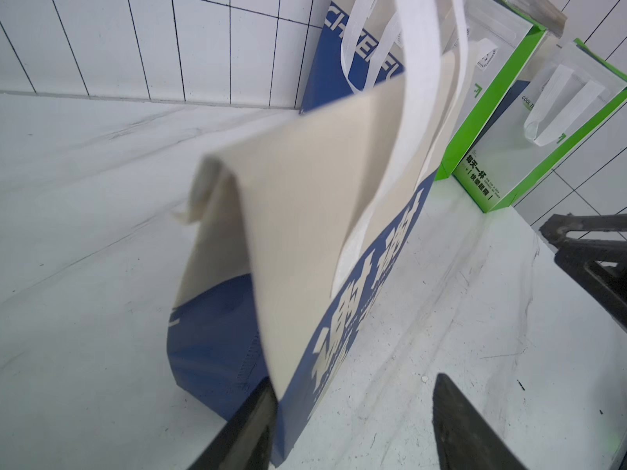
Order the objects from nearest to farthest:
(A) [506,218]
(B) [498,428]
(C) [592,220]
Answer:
1. (C) [592,220]
2. (B) [498,428]
3. (A) [506,218]

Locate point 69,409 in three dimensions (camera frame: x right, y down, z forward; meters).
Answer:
(-0.182, 0.123, 0.222)

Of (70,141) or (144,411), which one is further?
(70,141)

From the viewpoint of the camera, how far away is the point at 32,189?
31.4 cm

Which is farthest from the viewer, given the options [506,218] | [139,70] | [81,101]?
[506,218]

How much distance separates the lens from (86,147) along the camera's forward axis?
36.1cm

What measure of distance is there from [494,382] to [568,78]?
456 mm

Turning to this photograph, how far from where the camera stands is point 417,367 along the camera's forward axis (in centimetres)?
30.2

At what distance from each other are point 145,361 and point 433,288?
35.1 centimetres

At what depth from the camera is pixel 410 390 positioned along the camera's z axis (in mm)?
285

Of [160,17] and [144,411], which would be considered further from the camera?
[160,17]

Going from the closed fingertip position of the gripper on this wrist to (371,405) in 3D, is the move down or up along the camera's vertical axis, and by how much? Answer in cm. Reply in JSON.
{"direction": "down", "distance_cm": 11.6}

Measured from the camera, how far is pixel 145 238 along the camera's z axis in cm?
31.3

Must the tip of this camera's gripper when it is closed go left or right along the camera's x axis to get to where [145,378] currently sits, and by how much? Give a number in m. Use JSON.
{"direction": "left", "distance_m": 0.153}

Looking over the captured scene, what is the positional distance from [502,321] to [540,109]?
345 millimetres

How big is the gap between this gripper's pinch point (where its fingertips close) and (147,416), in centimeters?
21.5

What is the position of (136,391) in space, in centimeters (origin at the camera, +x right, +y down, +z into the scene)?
(-14.4, 12.1, 23.6)

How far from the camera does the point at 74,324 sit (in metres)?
0.254

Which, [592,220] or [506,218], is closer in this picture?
[592,220]

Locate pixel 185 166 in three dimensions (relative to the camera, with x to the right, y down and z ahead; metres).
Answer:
(-0.172, -0.088, 0.385)

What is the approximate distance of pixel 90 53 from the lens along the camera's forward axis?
1.362ft

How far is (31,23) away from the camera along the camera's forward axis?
37.6 centimetres

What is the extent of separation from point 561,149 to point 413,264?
323 mm

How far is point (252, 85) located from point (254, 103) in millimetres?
29

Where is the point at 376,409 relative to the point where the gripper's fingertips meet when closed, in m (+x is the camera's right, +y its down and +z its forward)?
(0.054, 0.119, 0.173)

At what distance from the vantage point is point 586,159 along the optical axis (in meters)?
0.476
